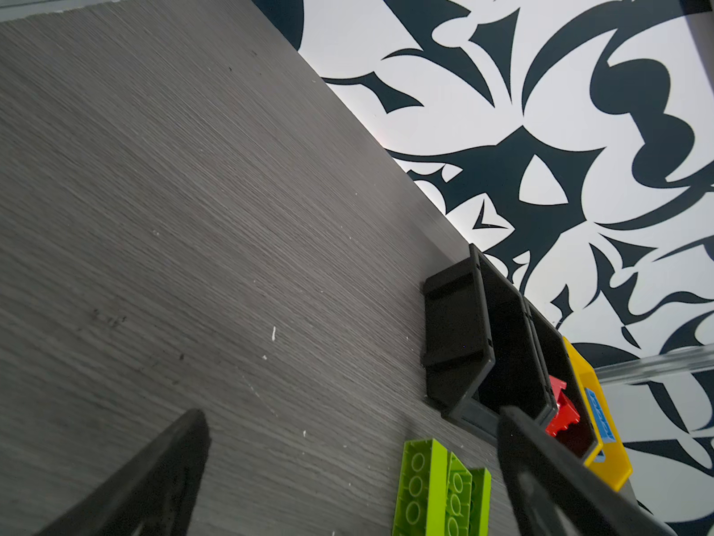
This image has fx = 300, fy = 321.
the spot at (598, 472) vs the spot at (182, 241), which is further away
The spot at (598, 472)
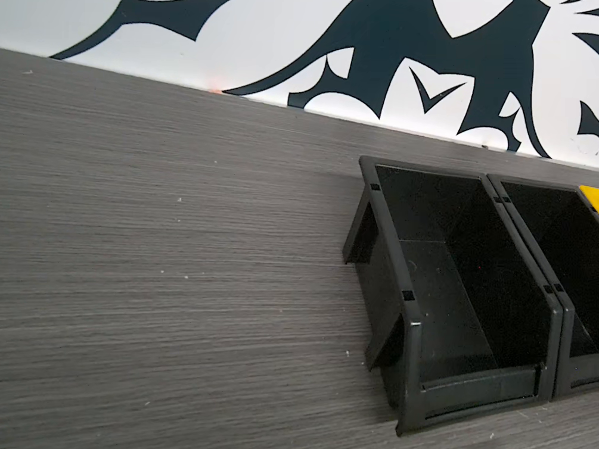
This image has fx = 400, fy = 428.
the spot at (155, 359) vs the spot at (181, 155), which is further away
The spot at (181, 155)
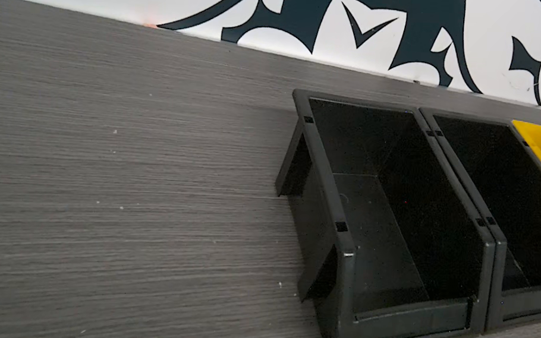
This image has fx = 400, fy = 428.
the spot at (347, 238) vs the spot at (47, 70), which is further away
The spot at (47, 70)
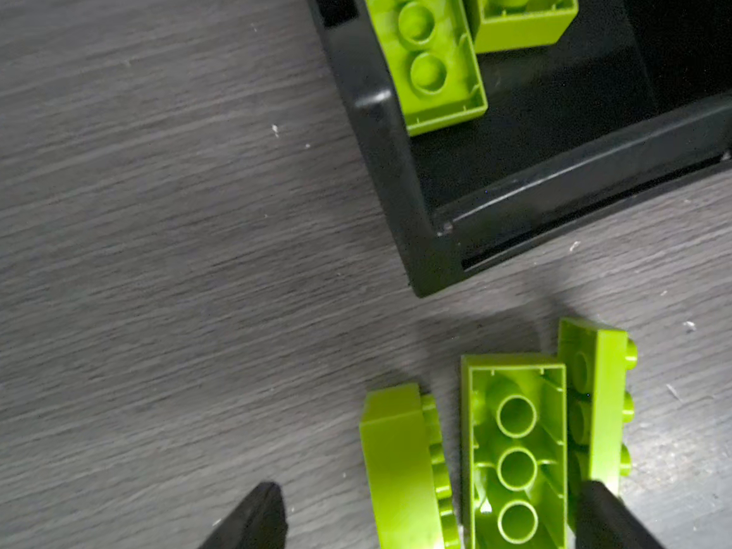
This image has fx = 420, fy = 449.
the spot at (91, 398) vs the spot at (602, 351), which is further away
The spot at (91, 398)
